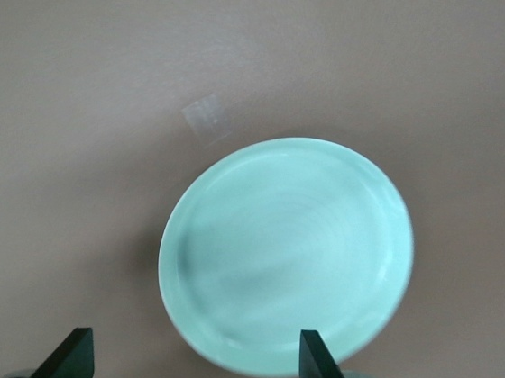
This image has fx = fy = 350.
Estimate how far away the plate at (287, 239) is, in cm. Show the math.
True size ~ 19.1 cm
Opposite edges: (161, 295), (409, 218)
Size in pixels = sqrt((409 - 161)**2 + (295 - 218)**2) = 260 px
Depth = focal length * true size / size in pixels = 350 * 19.1 / 260 = 25.7 cm
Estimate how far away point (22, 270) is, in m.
0.257
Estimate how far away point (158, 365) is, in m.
0.289
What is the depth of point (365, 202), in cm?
25.9
